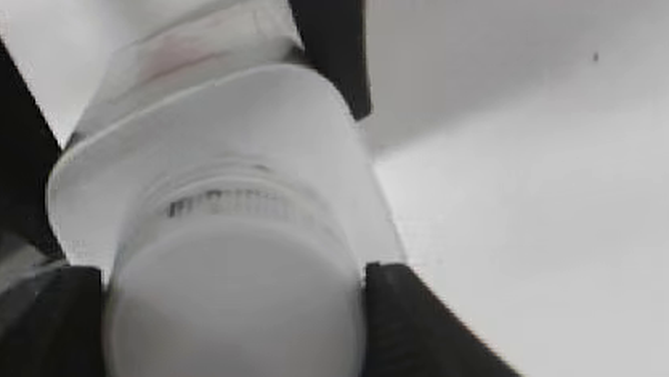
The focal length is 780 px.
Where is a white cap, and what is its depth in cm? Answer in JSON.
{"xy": [235, 334], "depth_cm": 11.4}
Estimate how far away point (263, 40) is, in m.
0.154
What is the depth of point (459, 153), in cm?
23.5
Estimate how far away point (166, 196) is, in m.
0.123
